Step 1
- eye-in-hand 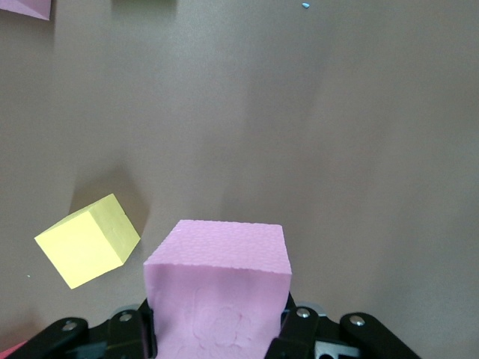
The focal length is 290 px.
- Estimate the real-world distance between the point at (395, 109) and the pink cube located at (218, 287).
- 29.3 cm
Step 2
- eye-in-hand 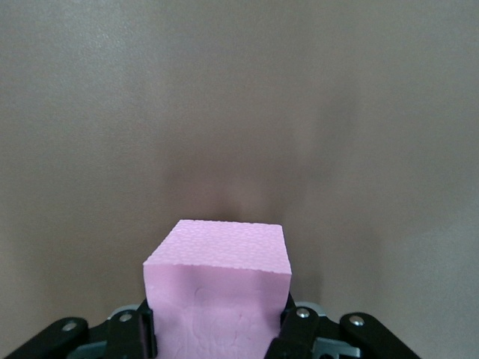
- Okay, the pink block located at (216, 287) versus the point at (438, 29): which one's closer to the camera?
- the pink block located at (216, 287)
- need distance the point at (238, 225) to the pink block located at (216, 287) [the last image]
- 5.3 cm
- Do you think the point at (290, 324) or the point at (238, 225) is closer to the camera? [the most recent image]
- the point at (290, 324)
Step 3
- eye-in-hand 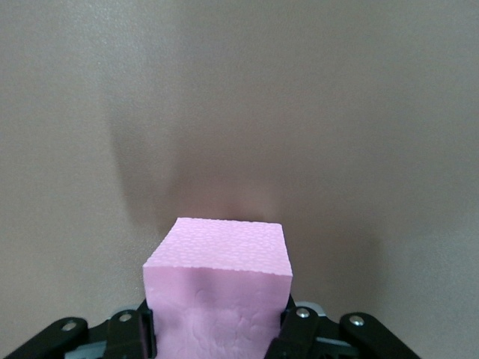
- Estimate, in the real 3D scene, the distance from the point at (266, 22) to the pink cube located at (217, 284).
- 12.9 cm
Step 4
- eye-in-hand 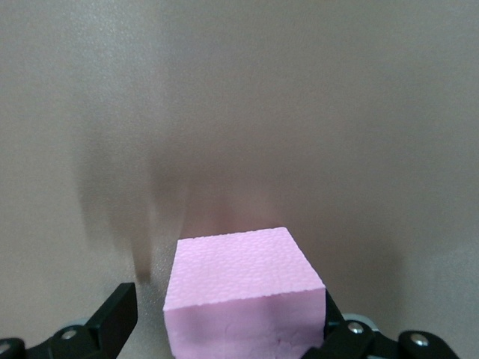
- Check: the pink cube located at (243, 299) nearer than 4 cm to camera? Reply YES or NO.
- NO
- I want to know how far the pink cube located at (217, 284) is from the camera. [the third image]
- 11.5 cm
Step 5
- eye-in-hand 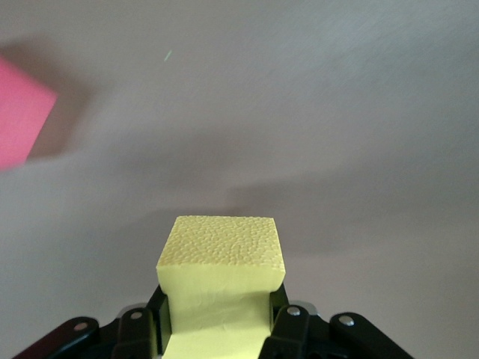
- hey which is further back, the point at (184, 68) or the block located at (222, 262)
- the point at (184, 68)
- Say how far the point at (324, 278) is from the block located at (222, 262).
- 16.2 cm
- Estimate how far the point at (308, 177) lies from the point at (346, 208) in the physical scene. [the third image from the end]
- 3.2 cm
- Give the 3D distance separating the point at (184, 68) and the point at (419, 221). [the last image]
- 22.7 cm
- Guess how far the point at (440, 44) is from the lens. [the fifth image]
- 20.6 cm
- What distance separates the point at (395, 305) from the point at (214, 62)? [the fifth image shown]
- 26.5 cm
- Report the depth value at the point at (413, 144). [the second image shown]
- 18.6 cm
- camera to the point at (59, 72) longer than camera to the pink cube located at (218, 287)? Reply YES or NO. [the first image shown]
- YES
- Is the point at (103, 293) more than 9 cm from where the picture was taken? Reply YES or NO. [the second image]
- YES
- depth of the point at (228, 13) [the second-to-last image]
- 13.6 cm
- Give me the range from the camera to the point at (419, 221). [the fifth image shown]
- 24.3 cm
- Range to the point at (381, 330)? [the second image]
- 10.1 cm
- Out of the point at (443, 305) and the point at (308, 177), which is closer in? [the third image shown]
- the point at (308, 177)
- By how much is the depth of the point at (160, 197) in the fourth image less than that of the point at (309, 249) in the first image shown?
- 19.8 cm
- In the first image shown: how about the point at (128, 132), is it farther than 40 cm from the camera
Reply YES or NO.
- NO
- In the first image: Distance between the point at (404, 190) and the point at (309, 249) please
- 13.1 cm
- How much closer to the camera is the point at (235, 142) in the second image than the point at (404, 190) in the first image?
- 16.8 cm
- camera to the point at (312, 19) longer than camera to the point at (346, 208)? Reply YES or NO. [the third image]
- NO
